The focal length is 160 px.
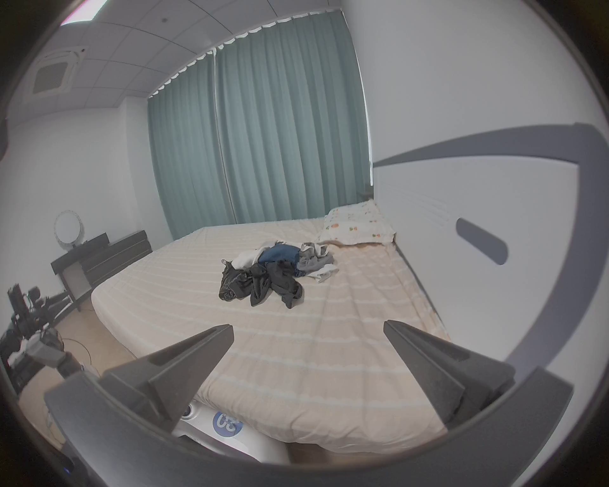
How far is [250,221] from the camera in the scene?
2090 mm

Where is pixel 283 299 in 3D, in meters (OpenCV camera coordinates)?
(-0.068, 0.189, 0.536)

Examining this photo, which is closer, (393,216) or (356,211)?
(393,216)

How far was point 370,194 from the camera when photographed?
1.380m

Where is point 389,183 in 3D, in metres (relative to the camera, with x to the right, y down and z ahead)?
(0.462, -0.323, 0.792)

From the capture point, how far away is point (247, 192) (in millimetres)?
1942

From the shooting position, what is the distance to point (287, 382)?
286mm

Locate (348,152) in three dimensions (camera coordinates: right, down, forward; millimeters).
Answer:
(459, -942, 1535)

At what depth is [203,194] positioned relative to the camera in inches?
82.03

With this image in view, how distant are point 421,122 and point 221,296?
927mm

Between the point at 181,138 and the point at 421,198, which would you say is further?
the point at 181,138

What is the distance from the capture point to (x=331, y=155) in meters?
1.581

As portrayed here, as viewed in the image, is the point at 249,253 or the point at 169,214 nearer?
the point at 249,253

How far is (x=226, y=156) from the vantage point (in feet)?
5.873

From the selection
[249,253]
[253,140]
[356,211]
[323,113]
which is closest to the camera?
[249,253]

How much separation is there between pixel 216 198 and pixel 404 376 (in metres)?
2.457

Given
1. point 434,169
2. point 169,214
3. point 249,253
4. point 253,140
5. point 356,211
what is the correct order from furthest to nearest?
1. point 169,214
2. point 253,140
3. point 356,211
4. point 249,253
5. point 434,169

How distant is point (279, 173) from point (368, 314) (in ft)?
5.657

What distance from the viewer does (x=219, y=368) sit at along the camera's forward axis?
1.048 feet

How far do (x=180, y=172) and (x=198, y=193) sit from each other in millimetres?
490

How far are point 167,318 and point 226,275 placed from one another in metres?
0.305

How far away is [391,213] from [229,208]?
1.964 meters

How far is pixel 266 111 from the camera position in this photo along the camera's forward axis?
148.6 cm
